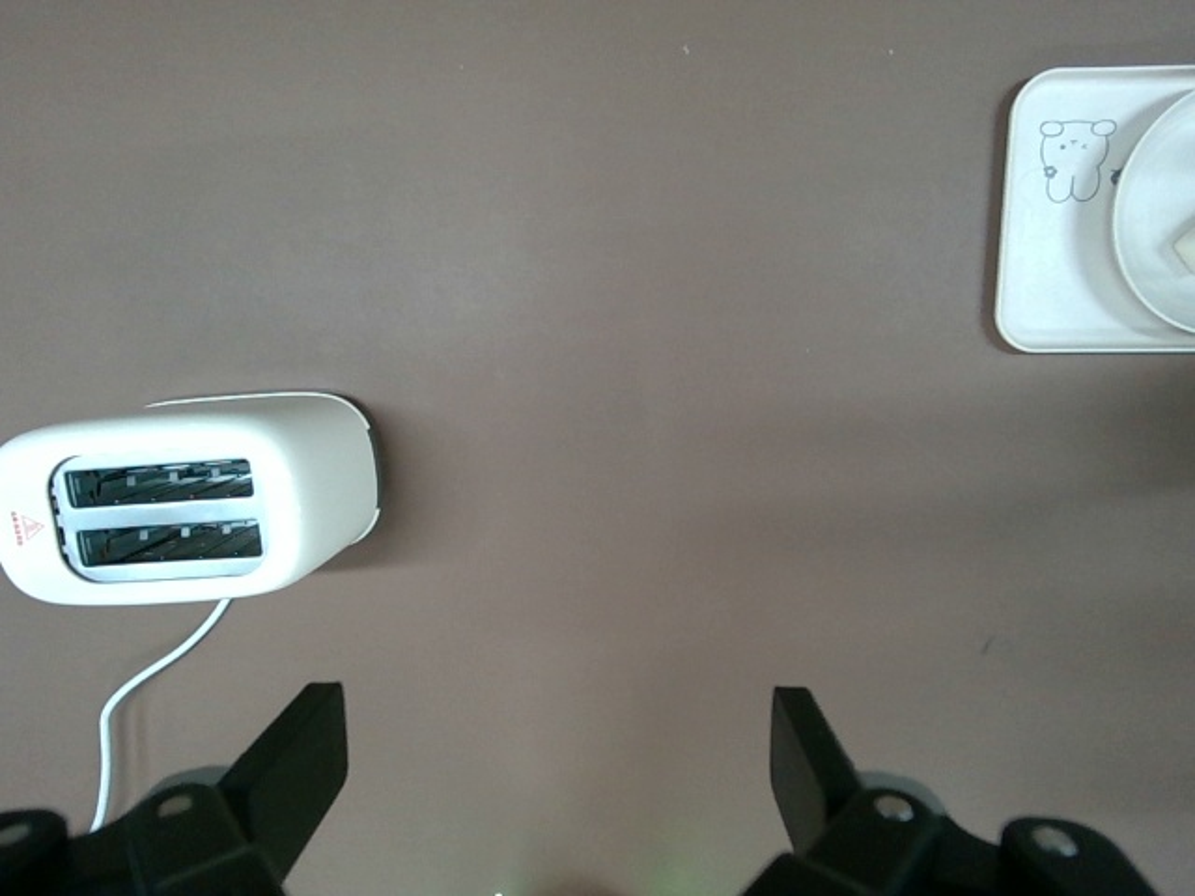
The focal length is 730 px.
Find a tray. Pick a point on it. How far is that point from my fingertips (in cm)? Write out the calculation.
Where the fingertips would meet: pixel (557, 729), depth ≈ 16.4 cm
Tray: pixel (1065, 297), depth ≈ 59.8 cm
Ahead = object depth - fingertip depth = 59.8 - 16.4 = 43.4 cm
Right of the fingertips ≈ 39.5 cm
Down from the fingertips ≈ -19.4 cm
Total distance = sqrt(ahead^2 + right^2 + down^2) = sqrt(43.4^2 + 39.5^2 + (-19.4)^2) = 61.8 cm
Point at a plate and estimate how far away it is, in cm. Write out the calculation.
Pixel: (1154, 191)
Edge pixels: (1153, 122), (1153, 312)
Span in pixels = 312 - 122 = 190 px
Physical span ≈ 14.8 cm
Distance = focal length * physical span / span in pixels = 730 * 14.8 / 190 = 56.9 cm
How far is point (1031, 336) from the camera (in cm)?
60.4
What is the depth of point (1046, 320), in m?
0.601
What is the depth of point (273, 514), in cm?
49.2
